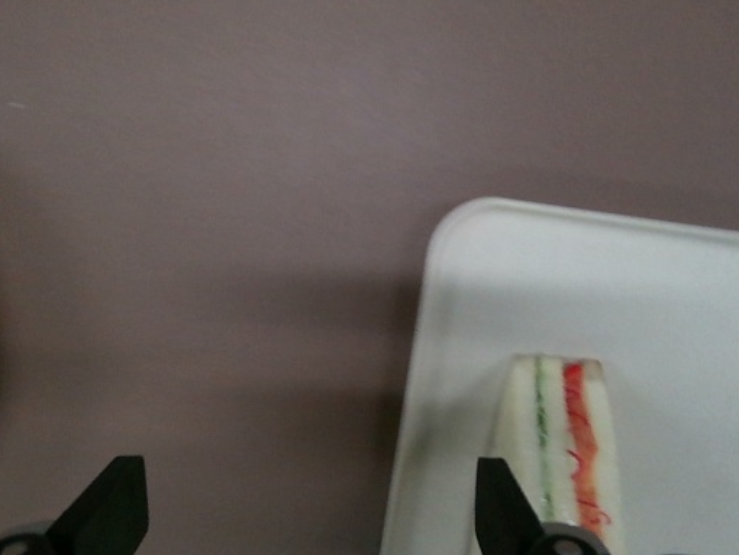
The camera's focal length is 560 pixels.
What's the depth to the point at (732, 170)?

around 30.4 cm

What's the depth to the point at (494, 235)?

around 31.0 cm

depth from camera for the point at (409, 105)

around 30.4 cm

what depth is the point at (458, 106) at

around 30.3 cm

